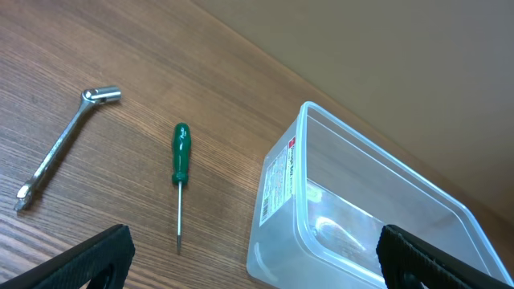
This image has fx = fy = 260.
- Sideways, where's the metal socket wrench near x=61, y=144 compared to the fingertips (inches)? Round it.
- left: 6 in
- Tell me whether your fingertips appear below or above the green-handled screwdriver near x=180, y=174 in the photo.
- below
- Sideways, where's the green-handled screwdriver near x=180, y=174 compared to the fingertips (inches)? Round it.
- left: 3 in
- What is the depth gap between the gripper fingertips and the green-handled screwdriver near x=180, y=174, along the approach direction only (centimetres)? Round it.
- around 14 cm
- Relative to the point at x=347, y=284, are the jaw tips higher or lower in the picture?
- higher
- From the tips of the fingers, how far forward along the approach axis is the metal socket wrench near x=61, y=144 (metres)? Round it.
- around 0.12 m
